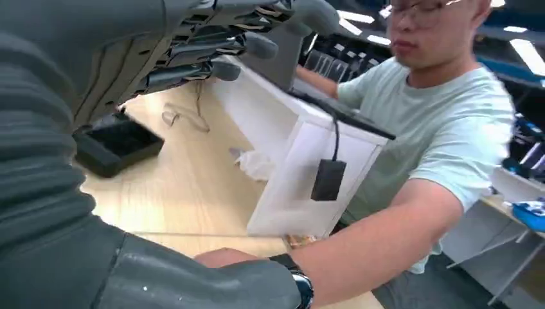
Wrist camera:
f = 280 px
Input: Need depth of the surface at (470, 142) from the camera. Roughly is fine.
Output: 18 inches.
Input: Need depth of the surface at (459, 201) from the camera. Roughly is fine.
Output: 16 inches.
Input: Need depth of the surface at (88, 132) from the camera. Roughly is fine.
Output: 20 inches.
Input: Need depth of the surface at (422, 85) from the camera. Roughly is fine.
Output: 24 inches.
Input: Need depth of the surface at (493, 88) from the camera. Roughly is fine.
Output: 21 inches.
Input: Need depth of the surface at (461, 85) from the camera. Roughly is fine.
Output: 22 inches.
